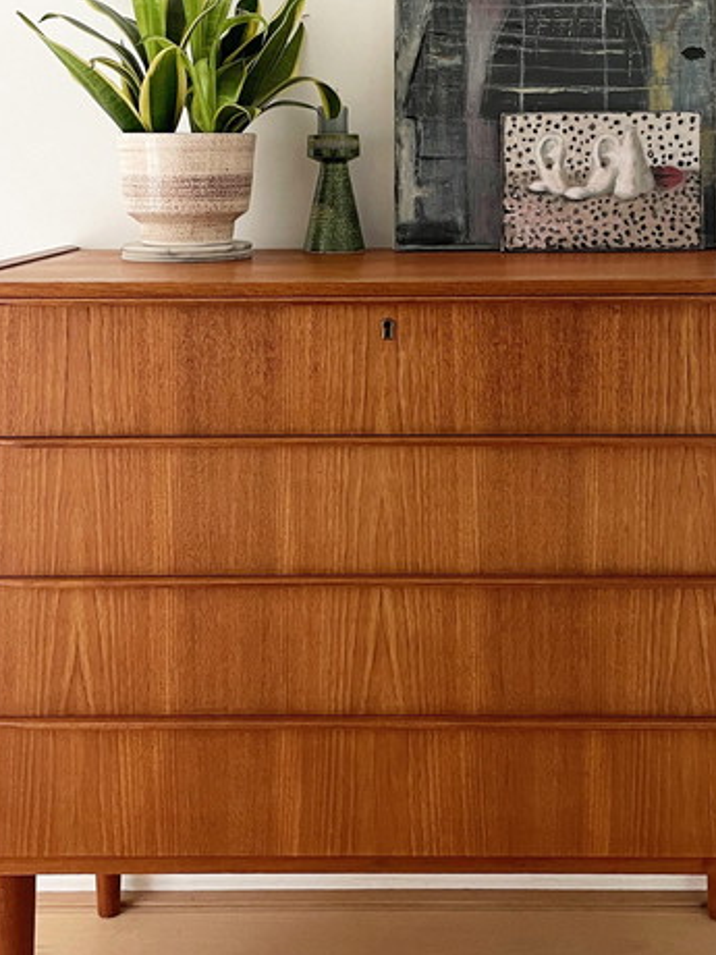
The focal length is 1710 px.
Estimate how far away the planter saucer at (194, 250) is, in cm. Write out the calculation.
Edge pixels: (120, 253), (252, 250)
Actual span ≈ 16.0 cm
Span in the image = √((252 - 120)² + (253 - 250)²) = 132 px
Depth = focal length × actual span / span in the image = 1710 × 16.0 / 132 = 207.3 cm
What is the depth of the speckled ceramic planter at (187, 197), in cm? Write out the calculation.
Edge pixels: (120, 189), (252, 189)
Actual span ≈ 15.9 cm
Span in the image = 252 - 120 = 132 px
Depth = focal length × actual span / span in the image = 1710 × 15.9 / 132 = 206.0 cm
